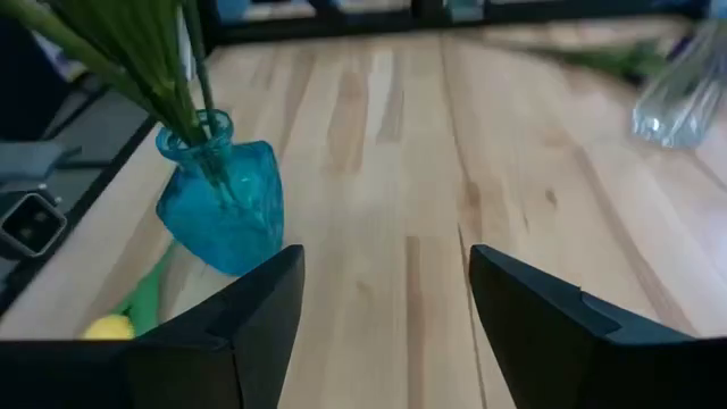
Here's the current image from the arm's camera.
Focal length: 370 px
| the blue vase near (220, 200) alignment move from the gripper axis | 10 cm to the left, 3 cm down |
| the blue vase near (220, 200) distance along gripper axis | 13 cm |
